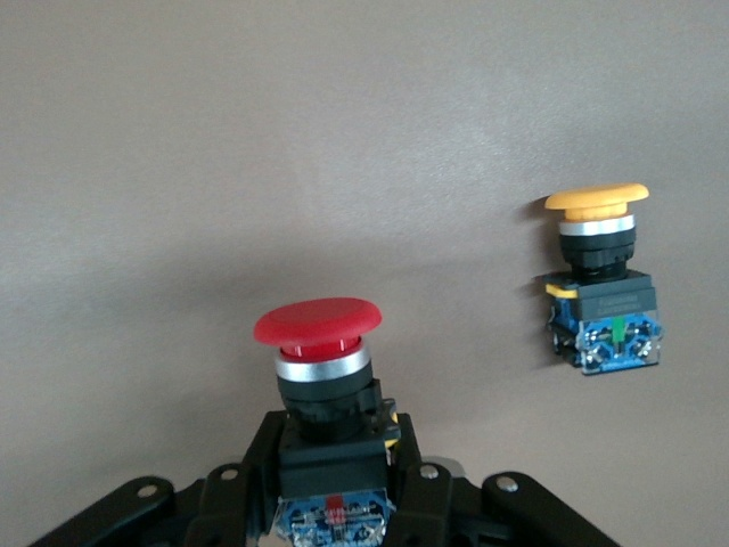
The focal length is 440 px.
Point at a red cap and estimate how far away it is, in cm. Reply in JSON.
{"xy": [320, 329], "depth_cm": 12.8}
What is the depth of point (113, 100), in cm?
18.8
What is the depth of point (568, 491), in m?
0.22
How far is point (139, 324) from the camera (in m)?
0.20
